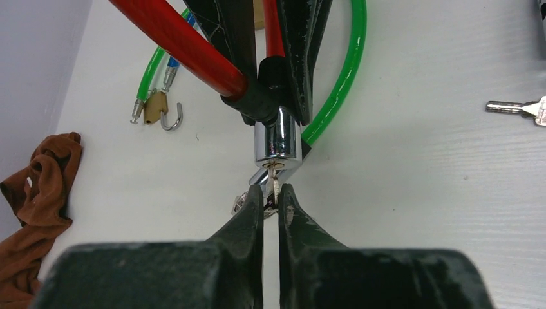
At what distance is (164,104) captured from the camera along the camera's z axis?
35.5 cm

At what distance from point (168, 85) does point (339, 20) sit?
0.759 ft

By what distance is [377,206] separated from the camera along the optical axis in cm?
19.7

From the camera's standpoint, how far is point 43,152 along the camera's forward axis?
43.7 centimetres

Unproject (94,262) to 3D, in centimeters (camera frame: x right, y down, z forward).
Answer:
(-2.2, 1.3, 3.3)

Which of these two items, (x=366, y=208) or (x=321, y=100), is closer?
(x=366, y=208)

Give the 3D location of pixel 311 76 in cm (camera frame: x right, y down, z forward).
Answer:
(1.7, -3.8, 13.5)

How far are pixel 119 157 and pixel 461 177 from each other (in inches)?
15.73

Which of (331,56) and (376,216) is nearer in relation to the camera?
(376,216)

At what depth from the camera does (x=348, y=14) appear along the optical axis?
0.252 metres

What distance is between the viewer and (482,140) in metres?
0.175

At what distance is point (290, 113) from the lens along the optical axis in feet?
0.456

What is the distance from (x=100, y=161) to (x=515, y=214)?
1.552ft

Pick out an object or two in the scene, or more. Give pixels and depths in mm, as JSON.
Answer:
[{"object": "chrome cylinder", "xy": [277, 140], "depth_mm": 134}, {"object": "small silver key", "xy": [275, 185], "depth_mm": 135}]

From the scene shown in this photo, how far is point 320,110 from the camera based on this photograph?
9.52 inches

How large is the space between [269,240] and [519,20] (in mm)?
218

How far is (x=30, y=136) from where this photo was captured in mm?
519

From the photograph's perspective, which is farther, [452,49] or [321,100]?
[321,100]
